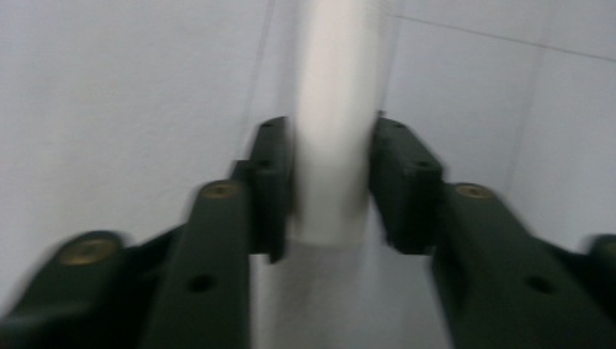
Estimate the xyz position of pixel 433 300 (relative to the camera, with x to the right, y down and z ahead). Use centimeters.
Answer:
(4.3, 4.3, 10.7)

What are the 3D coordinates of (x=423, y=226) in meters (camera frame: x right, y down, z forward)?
(0.029, 0.013, 0.079)

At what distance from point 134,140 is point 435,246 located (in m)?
0.103

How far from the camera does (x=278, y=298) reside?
11.0 cm

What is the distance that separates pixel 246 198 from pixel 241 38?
6.2 cm

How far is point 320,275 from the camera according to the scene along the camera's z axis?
0.109 m

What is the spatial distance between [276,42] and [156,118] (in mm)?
49

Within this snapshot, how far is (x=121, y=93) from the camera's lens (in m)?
0.110

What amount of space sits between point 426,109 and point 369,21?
0.035 metres

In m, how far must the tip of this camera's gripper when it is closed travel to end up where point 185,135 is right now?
0.048

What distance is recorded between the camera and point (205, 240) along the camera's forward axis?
0.204 feet

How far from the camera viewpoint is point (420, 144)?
0.273 ft

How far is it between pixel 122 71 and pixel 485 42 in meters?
0.125

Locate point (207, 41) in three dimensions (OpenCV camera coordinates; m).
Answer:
(-0.035, -0.046, 0.108)

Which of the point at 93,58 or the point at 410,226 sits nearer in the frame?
the point at 410,226

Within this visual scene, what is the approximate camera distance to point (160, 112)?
0.360 ft

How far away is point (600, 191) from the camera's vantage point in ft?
0.339

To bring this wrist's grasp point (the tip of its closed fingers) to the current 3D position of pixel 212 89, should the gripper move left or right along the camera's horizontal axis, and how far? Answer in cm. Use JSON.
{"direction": "left", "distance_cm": 3.8}

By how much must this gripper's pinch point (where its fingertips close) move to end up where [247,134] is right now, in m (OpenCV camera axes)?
(-0.025, -0.009, 0.001)

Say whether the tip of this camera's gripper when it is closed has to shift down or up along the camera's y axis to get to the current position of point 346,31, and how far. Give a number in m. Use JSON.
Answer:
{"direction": "up", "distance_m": 0.037}

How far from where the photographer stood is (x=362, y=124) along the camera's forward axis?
0.300 ft

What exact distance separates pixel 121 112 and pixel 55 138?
0.026 meters

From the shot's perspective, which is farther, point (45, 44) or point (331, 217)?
point (45, 44)

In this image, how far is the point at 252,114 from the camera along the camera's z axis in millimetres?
108
